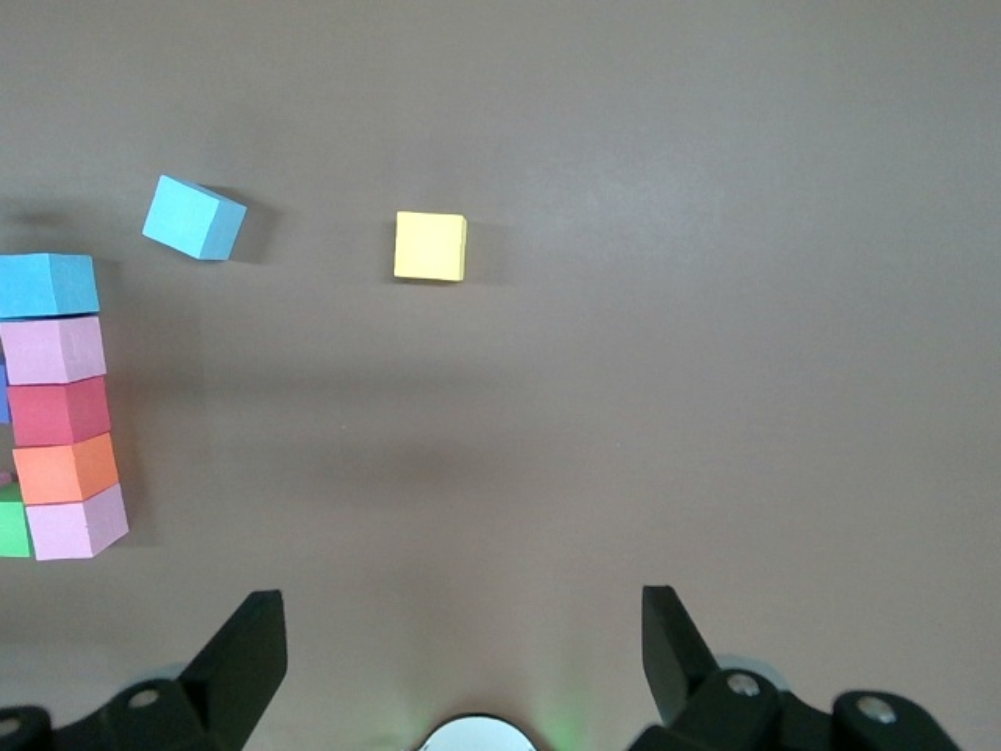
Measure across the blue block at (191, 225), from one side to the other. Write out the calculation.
Physical size ≈ 6.4 cm
Opposite edges: (182, 251), (205, 188)
Size in pixels = sqrt((205 - 182)^2 + (251 - 188)^2) = 67 px
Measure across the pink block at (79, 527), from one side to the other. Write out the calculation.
Physical size ≈ 5.9 cm
Opposite edges: (73, 504), (87, 557)
Size in pixels = sqrt((87 - 73)^2 + (557 - 504)^2) = 55 px
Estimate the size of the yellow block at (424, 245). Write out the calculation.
Physical size ≈ 6.3 cm
Opposite edges: (395, 244), (463, 248)
Size in pixels = sqrt((463 - 395)^2 + (248 - 244)^2) = 68 px
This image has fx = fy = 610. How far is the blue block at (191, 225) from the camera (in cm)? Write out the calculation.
Distance = focal length * physical size / size in pixels = 610 * 6.4 / 67 = 58.3 cm
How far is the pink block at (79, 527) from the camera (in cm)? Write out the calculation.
Distance = focal length * physical size / size in pixels = 610 * 5.9 / 55 = 65.4 cm
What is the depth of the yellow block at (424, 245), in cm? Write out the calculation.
Distance = focal length * physical size / size in pixels = 610 * 6.3 / 68 = 56.5 cm
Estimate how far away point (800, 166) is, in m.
0.60
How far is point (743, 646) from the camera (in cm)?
69.4
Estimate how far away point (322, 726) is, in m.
0.73
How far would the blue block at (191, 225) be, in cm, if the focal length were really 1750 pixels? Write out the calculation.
Distance = focal length * physical size / size in pixels = 1750 * 6.4 / 67 = 167.2 cm
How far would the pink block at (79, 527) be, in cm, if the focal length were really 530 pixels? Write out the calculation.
Distance = focal length * physical size / size in pixels = 530 * 5.9 / 55 = 56.9 cm
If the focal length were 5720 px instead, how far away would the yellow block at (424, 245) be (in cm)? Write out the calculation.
Distance = focal length * physical size / size in pixels = 5720 * 6.3 / 68 = 529.9 cm
